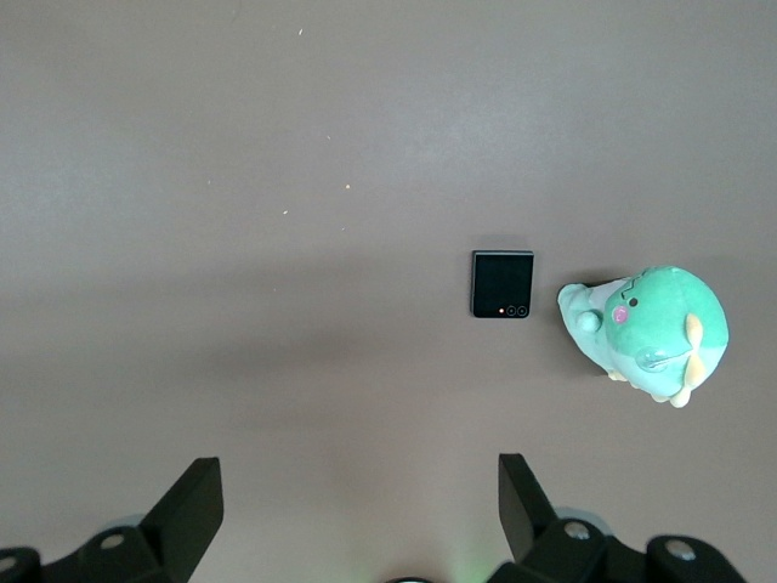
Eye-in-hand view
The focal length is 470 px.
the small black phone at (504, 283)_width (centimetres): 7
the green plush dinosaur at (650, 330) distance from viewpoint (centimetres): 42
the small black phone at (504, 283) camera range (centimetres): 58
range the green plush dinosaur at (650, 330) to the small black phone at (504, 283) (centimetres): 19
